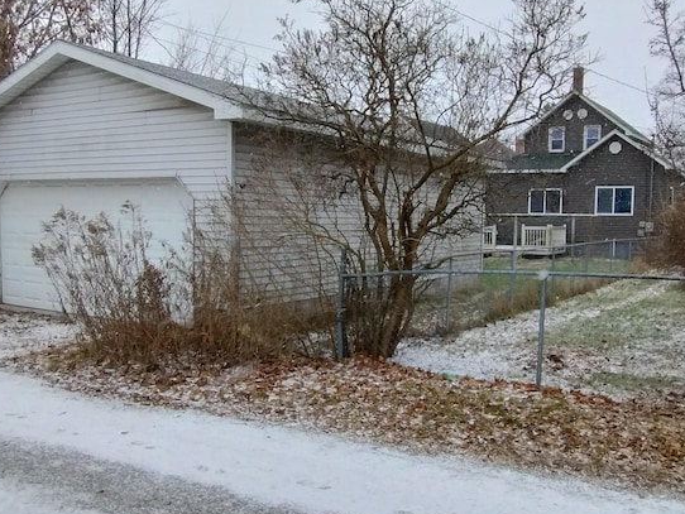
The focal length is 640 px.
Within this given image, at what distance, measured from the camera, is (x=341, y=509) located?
146 inches

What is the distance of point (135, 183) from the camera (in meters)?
10.0

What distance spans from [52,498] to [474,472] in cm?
266

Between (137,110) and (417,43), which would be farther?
(137,110)

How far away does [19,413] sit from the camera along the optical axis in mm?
5580

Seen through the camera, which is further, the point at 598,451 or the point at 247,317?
the point at 247,317

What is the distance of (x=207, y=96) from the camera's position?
836 centimetres

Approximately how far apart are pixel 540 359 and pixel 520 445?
1.57 meters

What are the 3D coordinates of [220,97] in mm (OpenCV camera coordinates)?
(-1553, -2027, 8233)

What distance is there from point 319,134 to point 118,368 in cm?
353

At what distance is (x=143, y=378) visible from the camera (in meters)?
6.65

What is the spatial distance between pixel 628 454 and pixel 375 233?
3949mm

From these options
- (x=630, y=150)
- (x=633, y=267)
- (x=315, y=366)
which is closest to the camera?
(x=315, y=366)

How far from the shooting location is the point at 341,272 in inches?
285

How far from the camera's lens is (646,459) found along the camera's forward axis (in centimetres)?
443

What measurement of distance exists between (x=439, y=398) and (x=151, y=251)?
5.89m

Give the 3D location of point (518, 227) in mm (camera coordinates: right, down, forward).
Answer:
(7364, -1212, 26858)

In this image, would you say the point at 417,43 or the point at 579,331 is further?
the point at 579,331

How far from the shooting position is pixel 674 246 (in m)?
11.7

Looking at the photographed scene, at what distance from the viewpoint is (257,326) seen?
700 cm

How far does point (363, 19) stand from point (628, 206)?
22323 mm

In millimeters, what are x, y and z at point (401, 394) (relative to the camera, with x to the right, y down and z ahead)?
(534, 1252, 5819)

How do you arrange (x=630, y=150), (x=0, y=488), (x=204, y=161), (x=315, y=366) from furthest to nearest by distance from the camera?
(x=630, y=150), (x=204, y=161), (x=315, y=366), (x=0, y=488)
